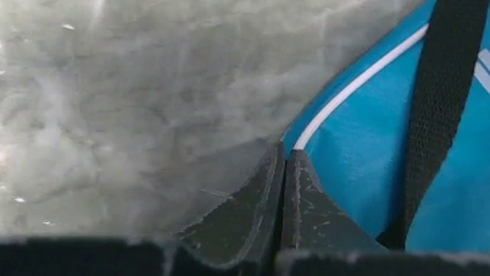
How far are the pincers' tips from the black strap @ <447, 80>?
a) 6.8cm
b) 3.2cm
Answer: a
